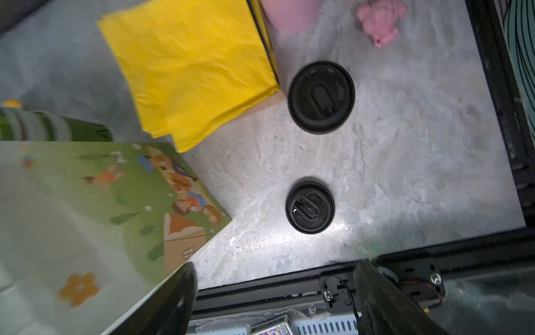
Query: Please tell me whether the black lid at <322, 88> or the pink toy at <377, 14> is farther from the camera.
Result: pink toy
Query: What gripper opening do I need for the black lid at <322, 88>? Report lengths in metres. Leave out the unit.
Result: 0.084
